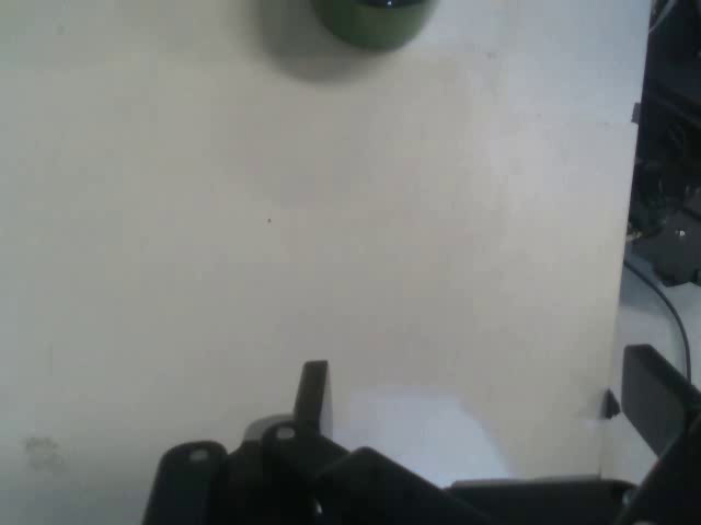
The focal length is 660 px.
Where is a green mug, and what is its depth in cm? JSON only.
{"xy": [372, 16], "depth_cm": 36.5}
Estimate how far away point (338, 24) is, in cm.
38.4
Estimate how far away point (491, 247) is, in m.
0.40
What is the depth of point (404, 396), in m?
0.39
